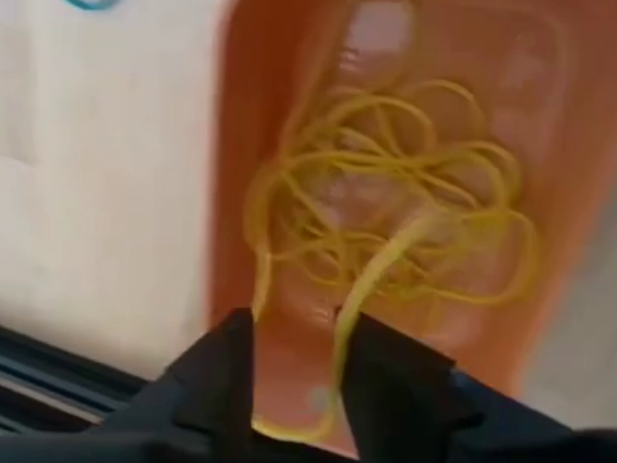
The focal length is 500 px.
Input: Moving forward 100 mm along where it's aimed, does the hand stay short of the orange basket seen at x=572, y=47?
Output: No.
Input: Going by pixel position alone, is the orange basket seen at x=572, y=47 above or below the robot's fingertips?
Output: Above.
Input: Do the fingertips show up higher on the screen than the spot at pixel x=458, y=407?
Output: Yes.
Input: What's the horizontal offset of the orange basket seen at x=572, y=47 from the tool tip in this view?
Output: 85 mm right.
